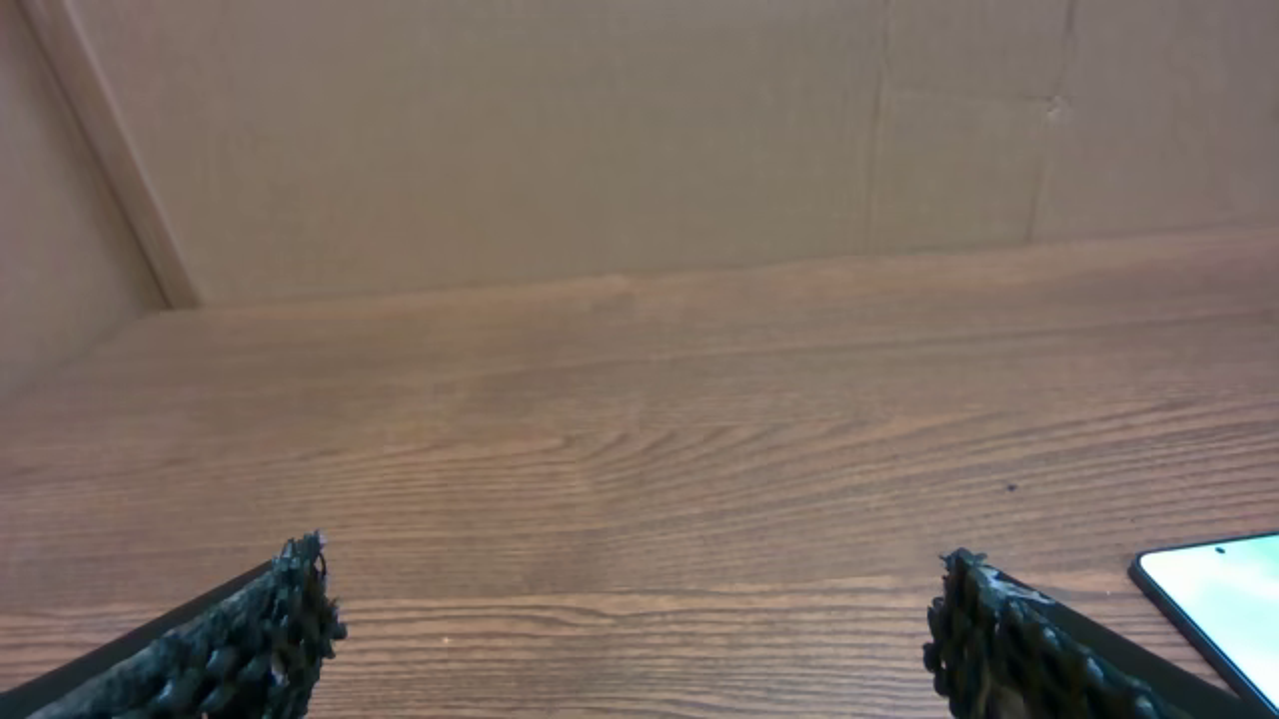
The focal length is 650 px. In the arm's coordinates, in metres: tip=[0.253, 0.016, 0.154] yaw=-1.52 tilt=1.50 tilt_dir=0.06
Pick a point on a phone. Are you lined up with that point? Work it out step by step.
Phone: at (1210, 582)
Where the gripper would land, going straight down: below the picture
Gap right in the picture ~ 0.220 m
Gap up in the picture ~ 0.117 m
Picture right, in the arm's axes = (cos(yaw), sin(yaw)) = (cos(-1.52), sin(-1.52)) = (0.051, -0.999)
Picture up, in the arm's axes = (-sin(yaw), cos(yaw)) = (0.999, 0.051)
Move = gap right * picture right + gap up * picture up = 0.220 * (0.051, -0.999) + 0.117 * (0.999, 0.051) = (0.128, -0.214) m
Goal = tip + move = (0.253, 0.016) + (0.128, -0.214) = (0.381, -0.198) m
Distance to move = sqrt(0.128**2 + (-0.214)**2) = 0.249 m
Lined up (within 0.02 m)? 0.249 >= 0.02, so no
